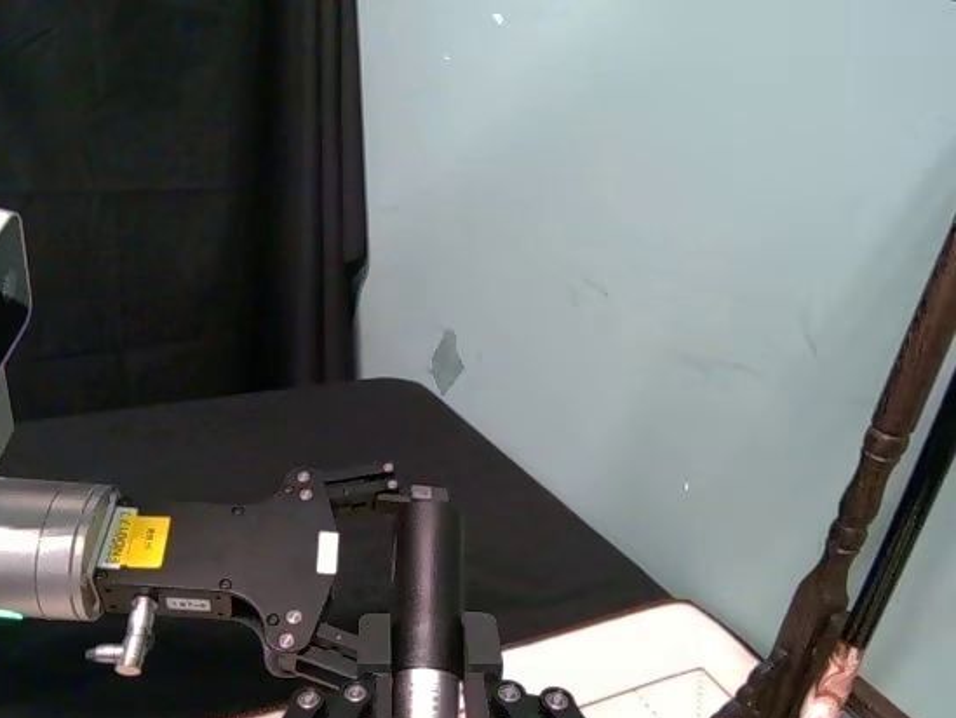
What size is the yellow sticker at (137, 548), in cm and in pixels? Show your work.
Real span ~ 2.3 cm
Endpoints: (134, 569), (143, 517)
Apparent span = sqrt((143 - 134)**2 + (569 - 517)**2) = 53 px
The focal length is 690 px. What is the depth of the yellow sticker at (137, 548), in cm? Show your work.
Depth = focal length * real span / apparent span = 690 * 2.3 / 53 = 29.9 cm
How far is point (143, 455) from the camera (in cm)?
64.7
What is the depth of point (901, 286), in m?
0.334
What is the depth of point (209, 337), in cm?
94.1
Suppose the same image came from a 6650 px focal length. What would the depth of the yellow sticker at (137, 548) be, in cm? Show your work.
Depth = focal length * real span / apparent span = 6650 * 2.3 / 53 = 288.6 cm
